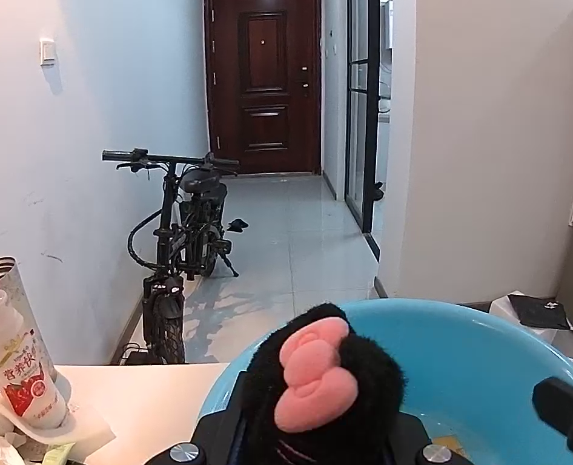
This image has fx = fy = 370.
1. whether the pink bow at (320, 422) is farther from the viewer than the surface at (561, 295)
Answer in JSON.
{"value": false}
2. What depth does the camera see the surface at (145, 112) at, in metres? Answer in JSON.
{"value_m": 1.918}
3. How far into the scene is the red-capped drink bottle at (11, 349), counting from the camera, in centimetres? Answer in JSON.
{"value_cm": 27.1}
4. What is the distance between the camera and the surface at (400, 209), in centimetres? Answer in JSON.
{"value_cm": 149.7}
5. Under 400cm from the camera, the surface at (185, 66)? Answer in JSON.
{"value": true}
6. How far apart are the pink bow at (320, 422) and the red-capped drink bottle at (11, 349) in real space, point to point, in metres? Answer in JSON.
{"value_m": 0.346}
